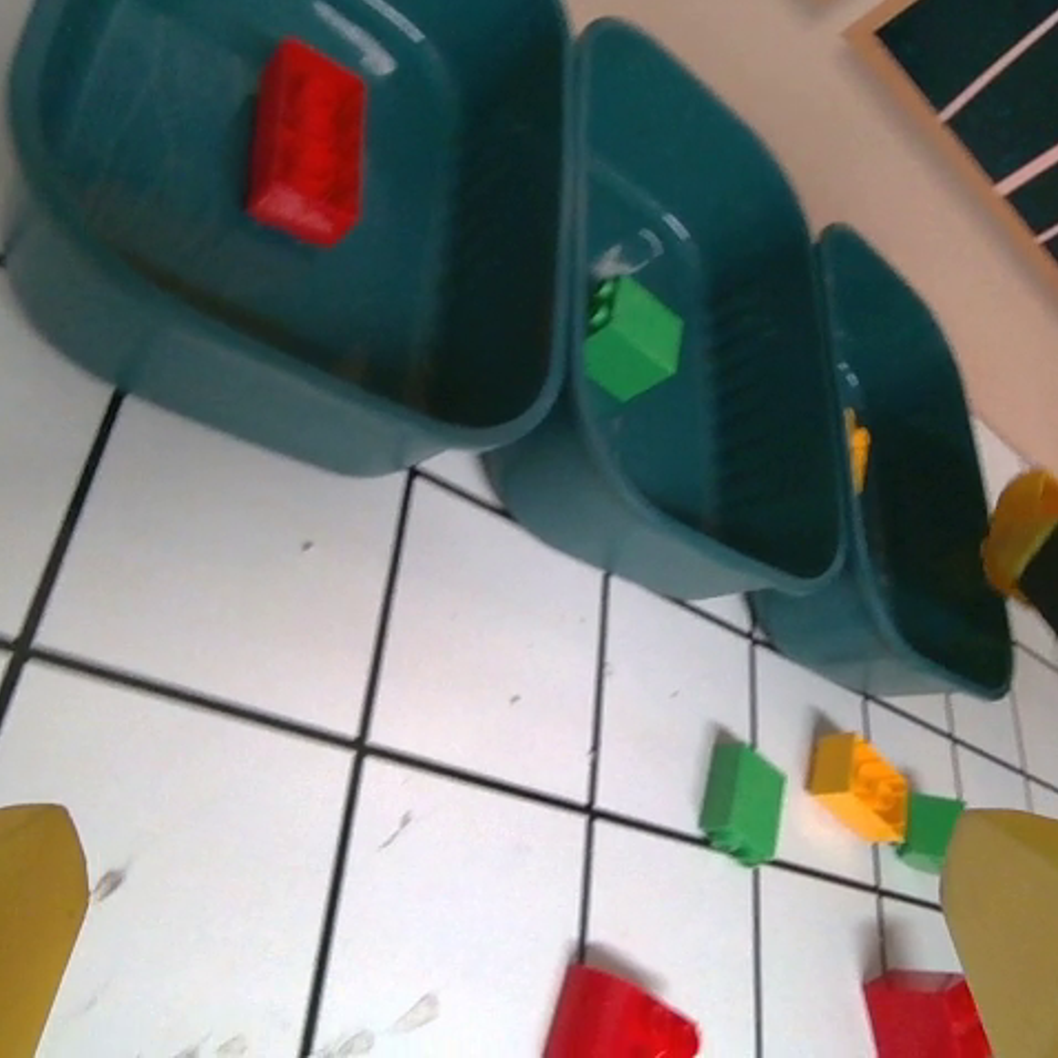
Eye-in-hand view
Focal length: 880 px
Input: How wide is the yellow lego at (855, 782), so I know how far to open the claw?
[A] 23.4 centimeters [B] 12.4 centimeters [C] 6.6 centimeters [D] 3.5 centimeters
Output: [D]
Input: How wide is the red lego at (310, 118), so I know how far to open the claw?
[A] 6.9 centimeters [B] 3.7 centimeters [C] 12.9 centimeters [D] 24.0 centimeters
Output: [B]
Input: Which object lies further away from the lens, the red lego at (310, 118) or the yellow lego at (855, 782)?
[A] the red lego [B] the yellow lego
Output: [B]
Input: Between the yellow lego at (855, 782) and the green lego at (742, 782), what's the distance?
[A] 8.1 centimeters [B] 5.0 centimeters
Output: [A]
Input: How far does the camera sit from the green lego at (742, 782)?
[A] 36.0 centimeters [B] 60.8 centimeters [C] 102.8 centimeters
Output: [A]
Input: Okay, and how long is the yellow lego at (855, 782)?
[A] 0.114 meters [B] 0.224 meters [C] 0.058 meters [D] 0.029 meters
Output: [C]
